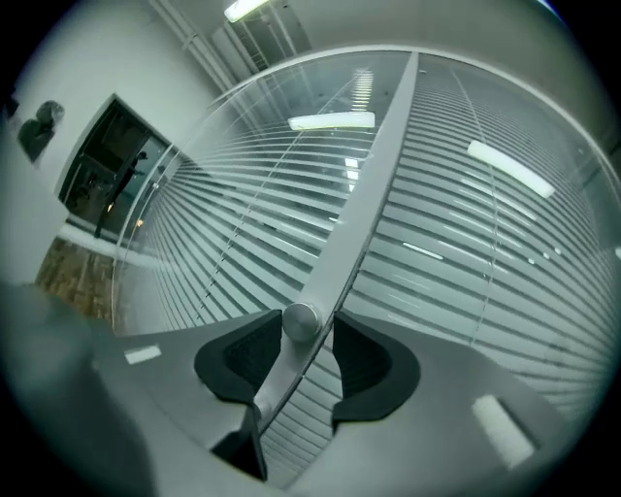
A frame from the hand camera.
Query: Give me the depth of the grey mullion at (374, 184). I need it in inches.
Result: 5.4
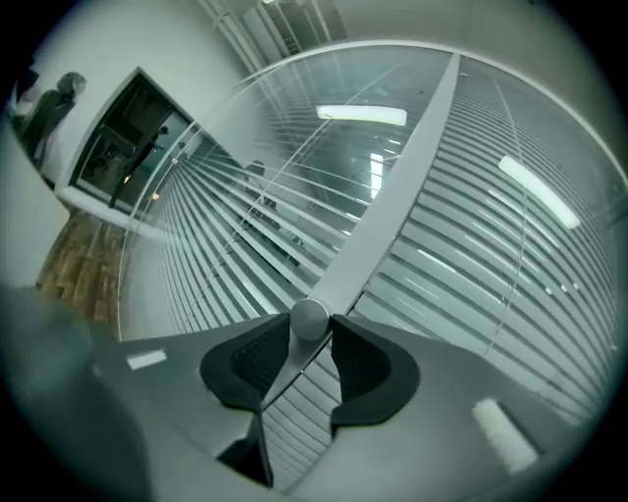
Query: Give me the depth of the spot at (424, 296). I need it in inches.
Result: 4.3
